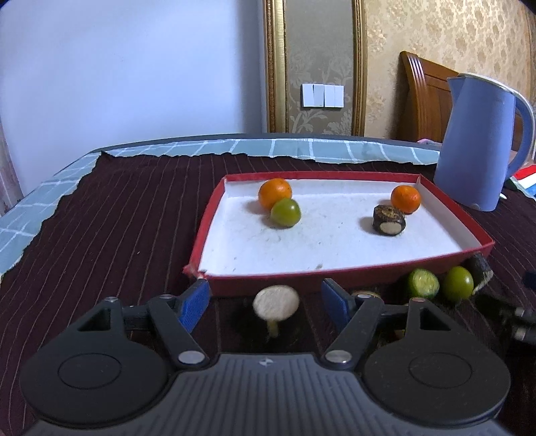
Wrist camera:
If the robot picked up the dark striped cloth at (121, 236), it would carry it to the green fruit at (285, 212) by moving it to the right in the frame.
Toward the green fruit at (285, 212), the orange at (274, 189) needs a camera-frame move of 11 millimeters to the right, 28 millimeters down and 20 millimeters back.
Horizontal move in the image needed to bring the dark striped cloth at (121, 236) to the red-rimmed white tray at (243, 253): right.
